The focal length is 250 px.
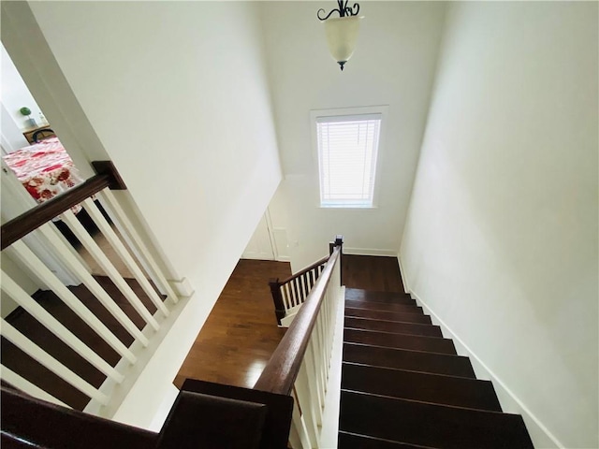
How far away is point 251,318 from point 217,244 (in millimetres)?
2242

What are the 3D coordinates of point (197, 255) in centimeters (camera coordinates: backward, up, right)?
(-175, -22, -71)

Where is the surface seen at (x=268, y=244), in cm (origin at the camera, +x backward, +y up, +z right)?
(-513, -41, -64)

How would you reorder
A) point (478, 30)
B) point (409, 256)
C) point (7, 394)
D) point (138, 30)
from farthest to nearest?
point (409, 256) → point (478, 30) → point (138, 30) → point (7, 394)

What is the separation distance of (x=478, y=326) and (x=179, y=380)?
3.38m

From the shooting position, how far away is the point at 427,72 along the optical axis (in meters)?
2.85

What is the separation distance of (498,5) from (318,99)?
1.98m

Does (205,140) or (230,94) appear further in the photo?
(230,94)

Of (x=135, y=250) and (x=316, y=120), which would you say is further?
(x=316, y=120)

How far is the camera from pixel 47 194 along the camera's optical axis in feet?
7.93

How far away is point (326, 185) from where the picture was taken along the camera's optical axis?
13.4 ft

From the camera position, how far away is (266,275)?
193 inches

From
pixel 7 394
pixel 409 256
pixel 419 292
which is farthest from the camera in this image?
pixel 409 256

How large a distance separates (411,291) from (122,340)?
325cm

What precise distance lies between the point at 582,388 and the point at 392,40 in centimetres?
316

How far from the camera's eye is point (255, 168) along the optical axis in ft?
9.36

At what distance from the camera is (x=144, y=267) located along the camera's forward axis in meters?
1.40

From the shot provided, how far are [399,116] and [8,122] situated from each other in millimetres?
6086

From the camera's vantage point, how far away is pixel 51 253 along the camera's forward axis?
1669mm

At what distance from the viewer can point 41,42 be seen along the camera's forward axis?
876mm

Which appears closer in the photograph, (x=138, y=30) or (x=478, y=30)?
(x=138, y=30)

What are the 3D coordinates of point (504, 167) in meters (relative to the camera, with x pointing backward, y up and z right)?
(-1.37, 0.31, 1.11)

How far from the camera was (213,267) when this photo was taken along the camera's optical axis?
198 centimetres
